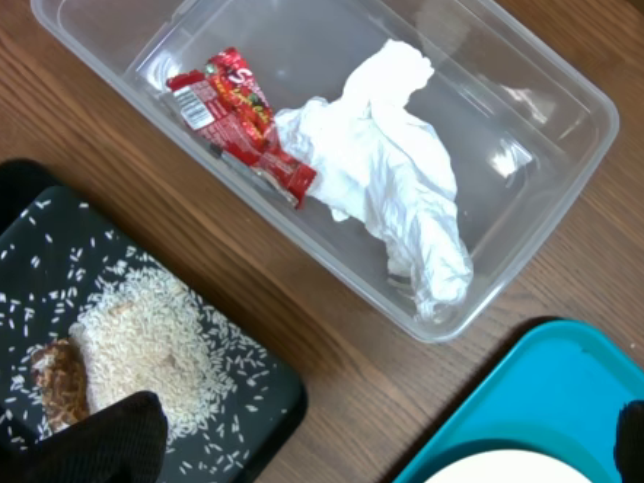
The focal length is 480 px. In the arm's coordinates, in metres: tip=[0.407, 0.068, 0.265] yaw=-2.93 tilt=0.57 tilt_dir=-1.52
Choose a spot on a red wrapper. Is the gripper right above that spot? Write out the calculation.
Red wrapper: at (219, 96)
Spot straight below the gripper: (356, 334)
Error right in the image ≈ -0.105 m
Error up in the image ≈ 0.174 m
Image right, in the arm's axes = (cos(yaw), sin(yaw)) = (cos(-2.93), sin(-2.93)) = (-0.978, -0.210)
Image up, in the arm's axes = (-sin(yaw), cos(yaw)) = (0.210, -0.978)
Move = error right × image right + error up × image up = -0.105 × (-0.978, -0.210) + 0.174 × (0.210, -0.978) = (0.139, -0.148) m
Goal = tip + move = (0.407, 0.068) + (0.139, -0.148) = (0.546, -0.080) m
Distance to move = √(0.139² + (-0.148)²) = 0.203 m
Lined up (within 0.02 m)? 0.203 ≥ 0.02, so no
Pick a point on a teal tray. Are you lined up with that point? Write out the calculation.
Teal tray: at (548, 400)
Spot straight below the gripper: (356, 334)
Error right in the image ≈ 0.152 m
Error up in the image ≈ -0.052 m
Image right, in the arm's axes = (cos(yaw), sin(yaw)) = (cos(-2.93), sin(-2.93)) = (-0.978, -0.210)
Image up, in the arm's axes = (-sin(yaw), cos(yaw)) = (0.210, -0.978)
Move = error right × image right + error up × image up = 0.152 × (-0.978, -0.210) + (-0.052) × (0.210, -0.978) = (-0.160, 0.019) m
Goal = tip + move = (0.407, 0.068) + (-0.160, 0.019) = (0.247, 0.087) m
Distance to move = √((-0.160)² + 0.019²) = 0.161 m
Lined up (within 0.02 m)? 0.161 ≥ 0.02, so no
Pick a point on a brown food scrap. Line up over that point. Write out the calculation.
Brown food scrap: at (60, 378)
Spot straight below the gripper: (356, 334)
Error right in the image ≈ -0.203 m
Error up in the image ≈ -0.031 m
Image right, in the arm's axes = (cos(yaw), sin(yaw)) = (cos(-2.93), sin(-2.93)) = (-0.978, -0.210)
Image up, in the arm's axes = (-sin(yaw), cos(yaw)) = (0.210, -0.978)
Move = error right × image right + error up × image up = -0.203 × (-0.978, -0.210) + (-0.031) × (0.210, -0.978) = (0.192, 0.073) m
Goal = tip + move = (0.407, 0.068) + (0.192, 0.073) = (0.599, 0.141) m
Distance to move = √(0.192² + 0.073²) = 0.205 m
Lined up before the move (within 0.02 m)? 0.205 ≥ 0.02, so no
